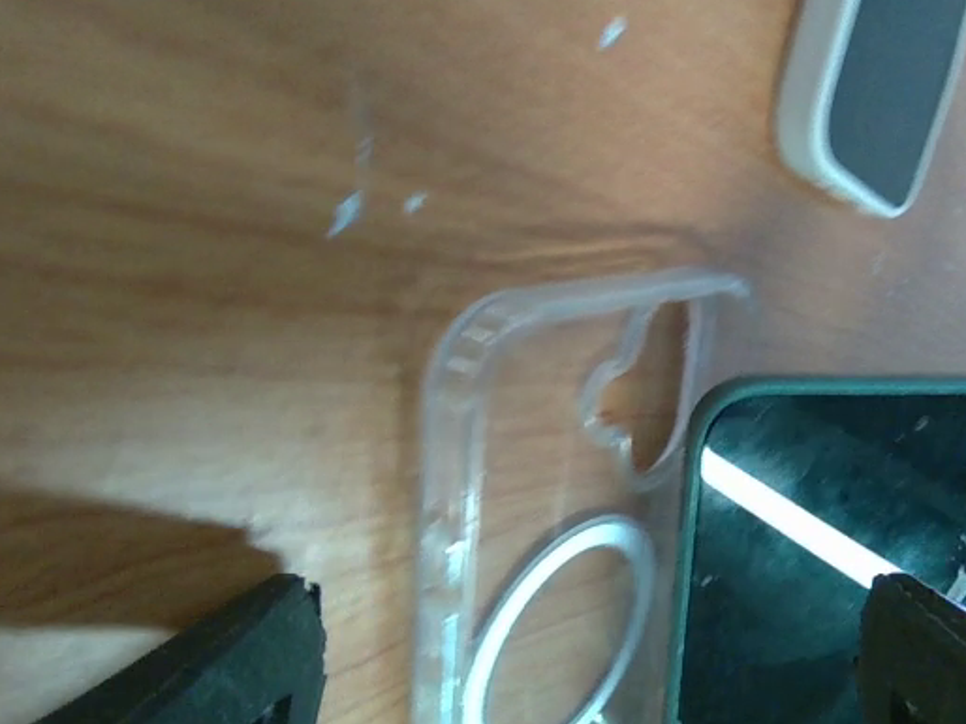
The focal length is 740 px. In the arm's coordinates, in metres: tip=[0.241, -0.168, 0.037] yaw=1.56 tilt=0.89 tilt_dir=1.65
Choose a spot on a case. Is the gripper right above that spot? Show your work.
Case: at (549, 521)
Going straight down, the gripper lands at: (436, 533)
Gap right in the image ≈ 0.025 m
Gap up in the image ≈ -0.011 m
Image right, in the arm's axes = (cos(yaw), sin(yaw)) = (cos(1.56), sin(1.56)) = (0.011, 1.000)
Image up, in the arm's axes = (-sin(yaw), cos(yaw)) = (-1.000, 0.011)
Move = gap right × image right + gap up × image up = 0.025 × (0.011, 1.000) + (-0.011) × (-1.000, 0.011) = (0.011, 0.025) m
Target = tip + move = (0.241, -0.168) + (0.011, 0.025) = (0.252, -0.143) m
Distance to move = √(0.011² + 0.025²) = 0.027 m
Lined up (within 0.02 m)? 0.027 ≥ 0.02, so no
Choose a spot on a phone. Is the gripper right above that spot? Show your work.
Phone: at (824, 484)
Going straight down, the gripper lands at: (436, 533)
Gap right in the image ≈ 0.058 m
Gap up in the image ≈ -0.003 m
Image right, in the arm's axes = (cos(yaw), sin(yaw)) = (cos(1.56), sin(1.56)) = (0.011, 1.000)
Image up, in the arm's axes = (-sin(yaw), cos(yaw)) = (-1.000, 0.011)
Move = gap right × image right + gap up × image up = 0.058 × (0.011, 1.000) + (-0.003) × (-1.000, 0.011) = (0.004, 0.058) m
Target = tip + move = (0.241, -0.168) + (0.004, 0.058) = (0.245, -0.110) m
Distance to move = √(0.004² + 0.058²) = 0.058 m
Lined up (within 0.02 m)? 0.058 ≥ 0.02, so no
